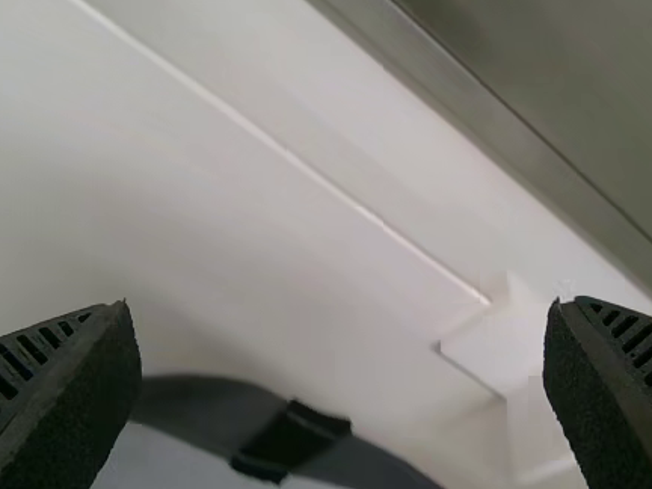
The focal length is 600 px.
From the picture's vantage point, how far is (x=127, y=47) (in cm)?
29.5

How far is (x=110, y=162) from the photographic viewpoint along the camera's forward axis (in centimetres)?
33.9

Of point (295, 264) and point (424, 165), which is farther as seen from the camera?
point (424, 165)

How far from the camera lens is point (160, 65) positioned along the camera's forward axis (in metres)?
0.30

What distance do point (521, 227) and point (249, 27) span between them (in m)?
0.25

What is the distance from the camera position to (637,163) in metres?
0.42

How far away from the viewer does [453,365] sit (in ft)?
1.27

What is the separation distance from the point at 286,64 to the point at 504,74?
0.15m

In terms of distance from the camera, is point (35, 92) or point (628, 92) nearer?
point (35, 92)

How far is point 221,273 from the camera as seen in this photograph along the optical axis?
379 mm

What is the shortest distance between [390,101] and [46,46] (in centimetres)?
22.2

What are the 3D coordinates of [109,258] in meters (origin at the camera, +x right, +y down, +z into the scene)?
(-0.134, 0.010, 0.384)

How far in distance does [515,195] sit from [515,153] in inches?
1.42

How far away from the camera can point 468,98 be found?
41.6 centimetres

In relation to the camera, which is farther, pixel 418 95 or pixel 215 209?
pixel 418 95

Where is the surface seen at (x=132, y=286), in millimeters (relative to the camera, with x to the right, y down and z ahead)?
(-125, 27, 397)

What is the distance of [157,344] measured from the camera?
43.1cm

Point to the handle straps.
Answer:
(296,438)
